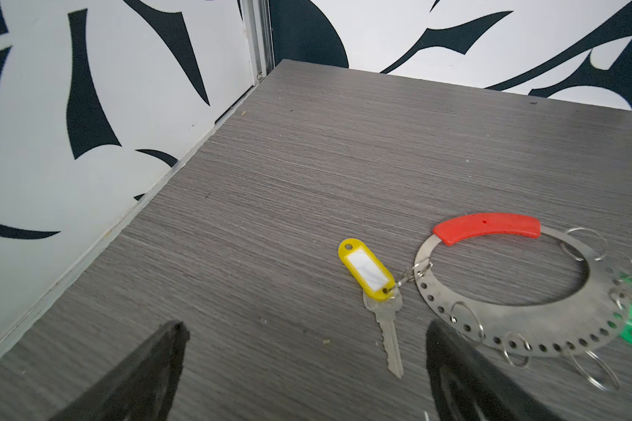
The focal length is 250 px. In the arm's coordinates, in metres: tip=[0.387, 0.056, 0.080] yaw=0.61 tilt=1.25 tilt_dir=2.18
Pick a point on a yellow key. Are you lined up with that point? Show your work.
Yellow key: pixel (361, 261)
Where the gripper would land if it went straight down: (301, 379)
Error right in the image ≈ 0.045 m
Error up in the image ≈ 0.066 m
Image right, in the arm's axes = (cos(yaw), sin(yaw)) = (cos(0.61), sin(0.61)) = (0.820, 0.573)
Image up, in the arm's axes = (-sin(yaw), cos(yaw)) = (-0.573, 0.820)
Move = error right × image right + error up × image up = 0.045 × (0.820, 0.573) + 0.066 × (-0.573, 0.820) = (-0.001, 0.080) m
New position = tip + move = (0.387, 0.056) + (-0.001, 0.080) = (0.386, 0.136) m
Length of the move = √((-0.001)² + 0.080²) = 0.080 m
Lined up (within 0.02 m)? 0.080 ≥ 0.02, so no
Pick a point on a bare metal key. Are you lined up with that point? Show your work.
Bare metal key: pixel (386, 308)
Where the gripper would land if it went straight down: (301, 379)
Error right in the image ≈ 0.056 m
Error up in the image ≈ 0.035 m
Image right, in the arm's axes = (cos(yaw), sin(yaw)) = (cos(0.61), sin(0.61)) = (0.820, 0.573)
Image up, in the arm's axes = (-sin(yaw), cos(yaw)) = (-0.573, 0.820)
Move = error right × image right + error up × image up = 0.056 × (0.820, 0.573) + 0.035 × (-0.573, 0.820) = (0.026, 0.061) m
New position = tip + move = (0.387, 0.056) + (0.026, 0.061) = (0.413, 0.117) m
Length of the move = √(0.026² + 0.061²) = 0.066 m
Lined up (within 0.02 m)? 0.066 ≥ 0.02, so no
